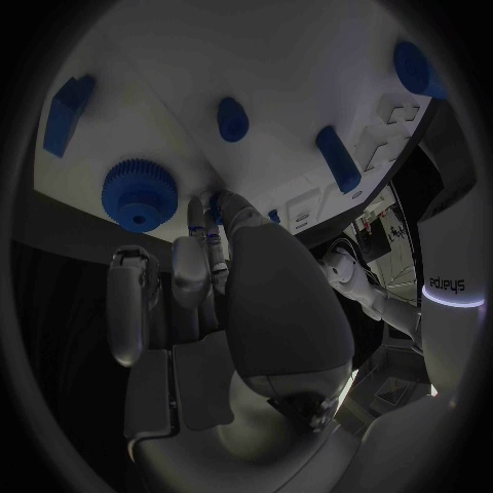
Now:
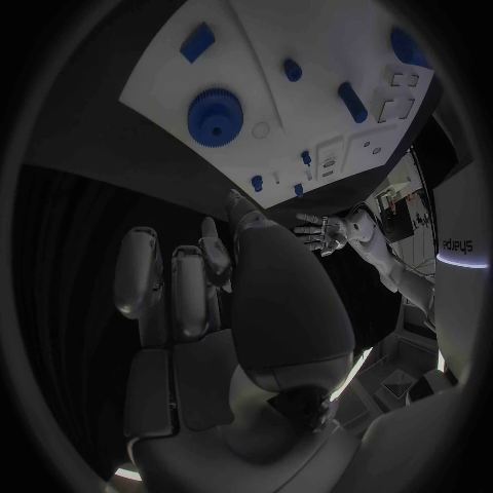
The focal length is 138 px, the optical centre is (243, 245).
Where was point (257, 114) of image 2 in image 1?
[198, 181]
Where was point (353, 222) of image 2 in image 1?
[332, 266]
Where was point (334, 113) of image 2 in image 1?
[309, 168]
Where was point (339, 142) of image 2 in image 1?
[315, 195]
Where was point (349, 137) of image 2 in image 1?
[327, 187]
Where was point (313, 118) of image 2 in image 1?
[280, 179]
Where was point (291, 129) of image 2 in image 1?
[249, 195]
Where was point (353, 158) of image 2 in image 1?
[331, 206]
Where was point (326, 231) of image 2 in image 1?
hidden
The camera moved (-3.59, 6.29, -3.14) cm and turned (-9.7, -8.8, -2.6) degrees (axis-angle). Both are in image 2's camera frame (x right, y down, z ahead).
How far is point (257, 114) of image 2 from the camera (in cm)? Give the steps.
Same point in image 1: (198, 181)
Lens distortion: too large to triangulate
Estimated depth: about 13.5 cm
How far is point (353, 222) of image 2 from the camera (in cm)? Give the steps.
Same point in image 1: (332, 266)
Lens distortion: too large to triangulate
Estimated depth: about 34.8 cm
